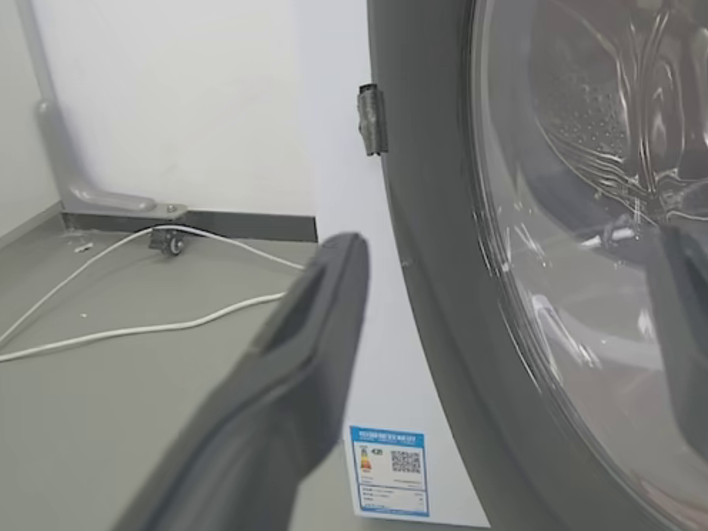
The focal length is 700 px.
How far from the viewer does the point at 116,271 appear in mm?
1295

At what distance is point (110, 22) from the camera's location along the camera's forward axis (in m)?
1.21

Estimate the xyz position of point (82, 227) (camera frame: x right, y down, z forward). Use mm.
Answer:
(-475, -73, 1410)

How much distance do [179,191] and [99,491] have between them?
0.61m

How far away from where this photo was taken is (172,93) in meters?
1.24

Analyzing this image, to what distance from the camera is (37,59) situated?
1270 millimetres

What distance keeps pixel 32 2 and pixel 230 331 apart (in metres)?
0.63

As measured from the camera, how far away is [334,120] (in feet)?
1.67

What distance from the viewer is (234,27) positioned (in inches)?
44.78

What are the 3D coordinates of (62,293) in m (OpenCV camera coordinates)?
(-0.449, 0.039, 1.258)

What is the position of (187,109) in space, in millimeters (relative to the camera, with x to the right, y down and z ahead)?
(-269, -262, 1246)

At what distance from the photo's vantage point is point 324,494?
79.6 cm

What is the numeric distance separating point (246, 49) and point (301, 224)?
1.024 feet

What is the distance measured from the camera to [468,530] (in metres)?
0.72

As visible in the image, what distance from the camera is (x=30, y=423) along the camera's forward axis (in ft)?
3.23
